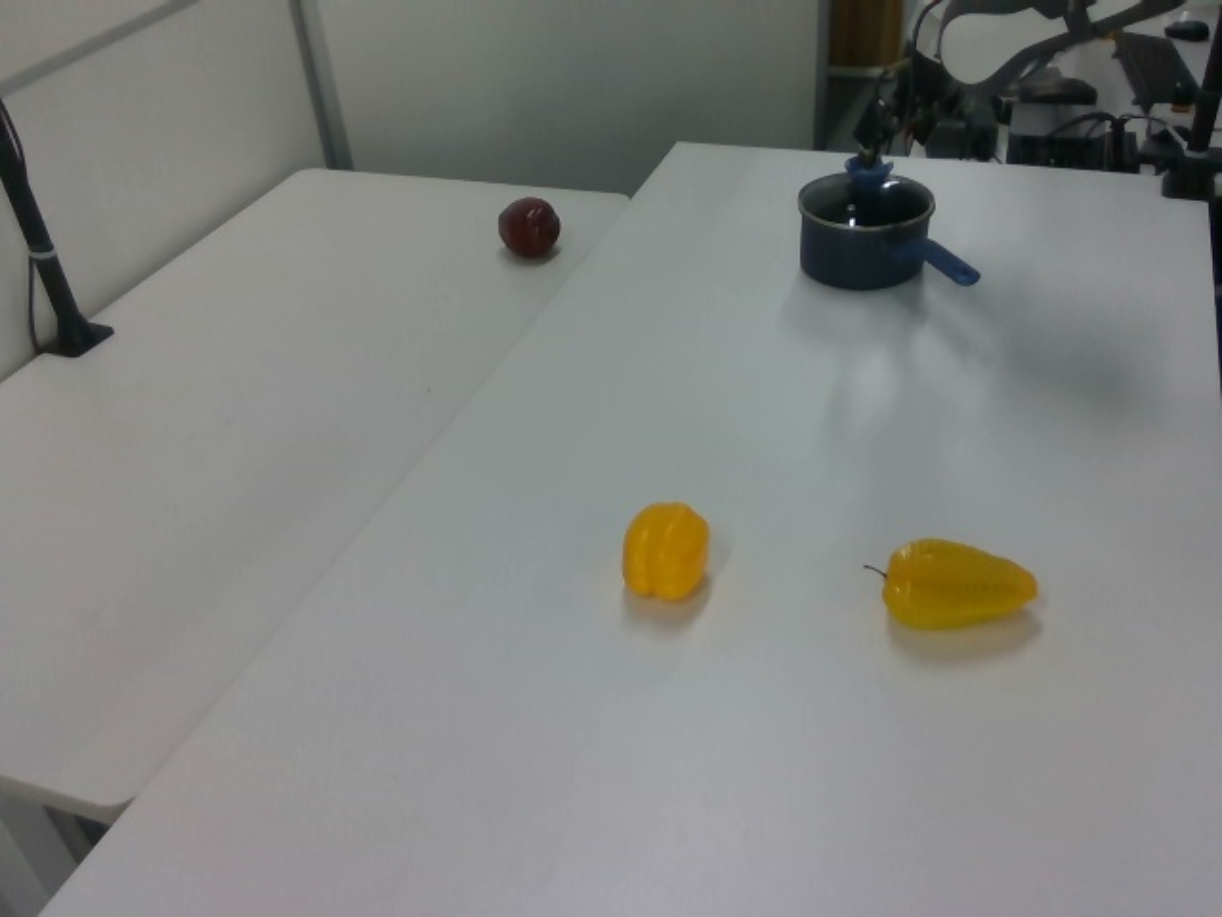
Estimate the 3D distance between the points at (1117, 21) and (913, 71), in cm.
30.4
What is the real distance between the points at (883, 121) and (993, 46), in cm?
23.8
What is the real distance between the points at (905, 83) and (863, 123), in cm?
6.4
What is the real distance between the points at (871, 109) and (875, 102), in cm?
1.0
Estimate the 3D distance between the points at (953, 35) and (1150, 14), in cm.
18.1
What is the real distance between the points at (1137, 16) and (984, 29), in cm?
14.0
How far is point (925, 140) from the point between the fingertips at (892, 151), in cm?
4.5
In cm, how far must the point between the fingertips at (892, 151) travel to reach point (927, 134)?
4.7
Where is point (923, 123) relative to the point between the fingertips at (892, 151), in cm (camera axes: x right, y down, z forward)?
3.7, -3.5, -0.3
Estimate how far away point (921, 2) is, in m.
1.25
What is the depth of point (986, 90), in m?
1.15
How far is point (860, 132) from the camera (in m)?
1.37
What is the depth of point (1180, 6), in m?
1.00
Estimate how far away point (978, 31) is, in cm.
110.7
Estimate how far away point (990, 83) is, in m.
1.13
